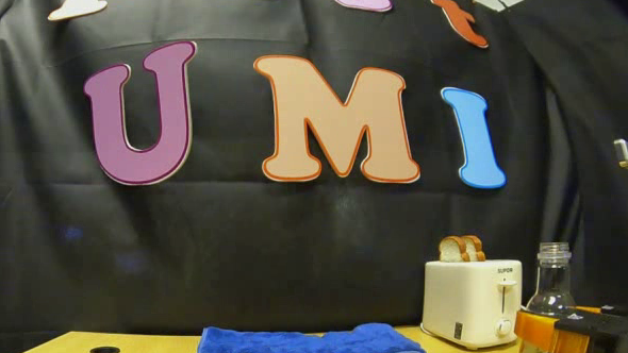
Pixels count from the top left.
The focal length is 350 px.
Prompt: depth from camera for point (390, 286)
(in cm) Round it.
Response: Approx. 66 centimetres

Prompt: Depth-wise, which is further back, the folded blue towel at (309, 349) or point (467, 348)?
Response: Point (467, 348)

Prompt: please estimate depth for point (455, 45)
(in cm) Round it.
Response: Approx. 86 centimetres

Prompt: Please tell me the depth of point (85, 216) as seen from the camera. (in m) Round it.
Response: Approx. 0.56 metres

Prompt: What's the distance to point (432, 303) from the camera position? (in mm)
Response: Approx. 609 millimetres

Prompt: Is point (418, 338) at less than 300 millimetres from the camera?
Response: No

